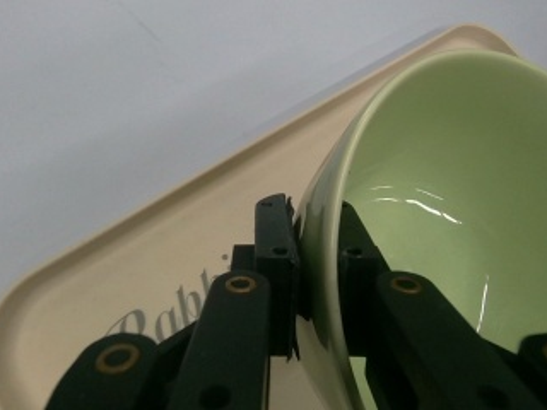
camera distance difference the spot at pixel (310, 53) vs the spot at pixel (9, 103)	6 centimeters.
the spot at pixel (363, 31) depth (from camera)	27 centimeters.
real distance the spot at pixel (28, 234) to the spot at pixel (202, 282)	8 centimeters.
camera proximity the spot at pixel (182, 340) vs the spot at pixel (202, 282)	The spot at pixel (182, 340).
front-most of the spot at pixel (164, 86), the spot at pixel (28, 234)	The spot at pixel (28, 234).
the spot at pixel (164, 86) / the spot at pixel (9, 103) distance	8 centimeters.
